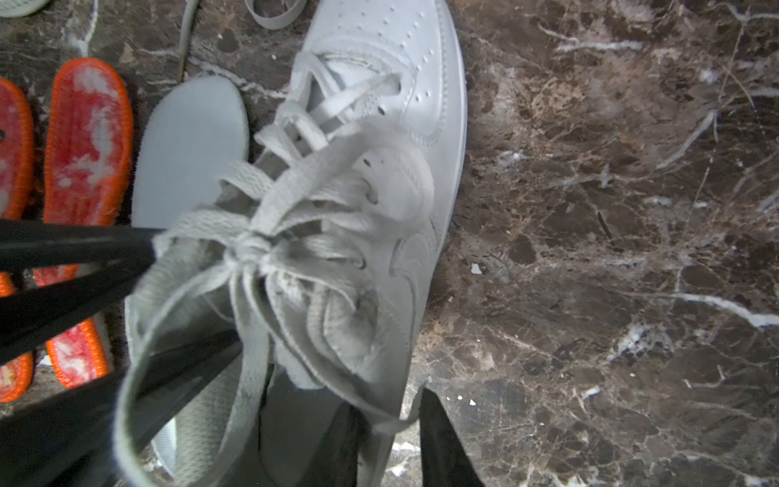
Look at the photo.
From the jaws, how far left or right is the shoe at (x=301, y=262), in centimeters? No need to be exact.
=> left: 2
